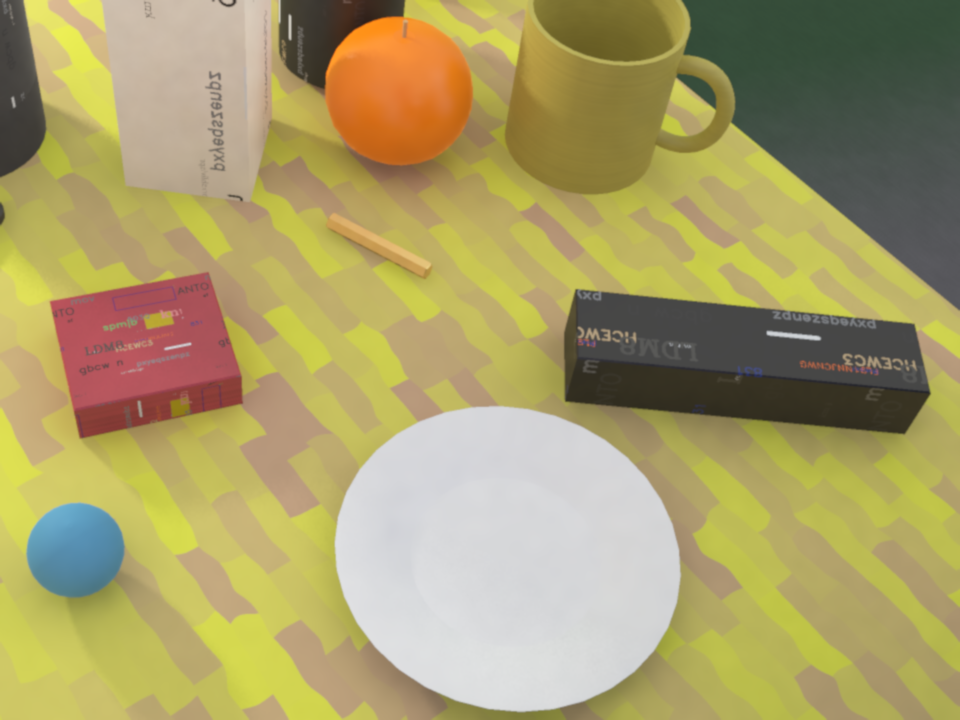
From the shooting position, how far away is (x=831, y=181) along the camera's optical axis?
6.906 feet

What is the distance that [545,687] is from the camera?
548mm

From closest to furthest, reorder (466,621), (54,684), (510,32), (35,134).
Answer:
1. (54,684)
2. (466,621)
3. (35,134)
4. (510,32)

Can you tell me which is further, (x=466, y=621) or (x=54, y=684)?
(x=466, y=621)

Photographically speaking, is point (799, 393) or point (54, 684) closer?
point (54, 684)

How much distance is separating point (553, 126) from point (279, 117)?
6.46 inches

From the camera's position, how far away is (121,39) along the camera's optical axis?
0.638 m

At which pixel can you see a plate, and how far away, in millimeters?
(507, 558), 594 millimeters

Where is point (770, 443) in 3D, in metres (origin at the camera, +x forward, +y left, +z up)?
(0.658, -0.146, -0.042)

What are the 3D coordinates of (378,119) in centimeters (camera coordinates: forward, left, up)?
(70.0, 5.4, 12.9)

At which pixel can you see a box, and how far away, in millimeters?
(743, 362), 641 millimeters

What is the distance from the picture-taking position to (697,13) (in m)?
2.345

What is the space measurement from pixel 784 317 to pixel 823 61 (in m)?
1.772

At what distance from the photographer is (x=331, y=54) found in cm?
75.7

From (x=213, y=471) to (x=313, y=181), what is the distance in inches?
7.89

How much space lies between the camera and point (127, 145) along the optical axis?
0.692 m

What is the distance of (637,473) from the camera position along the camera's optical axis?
619 mm

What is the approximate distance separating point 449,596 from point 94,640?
0.500ft

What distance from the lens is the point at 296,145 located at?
29.62 inches
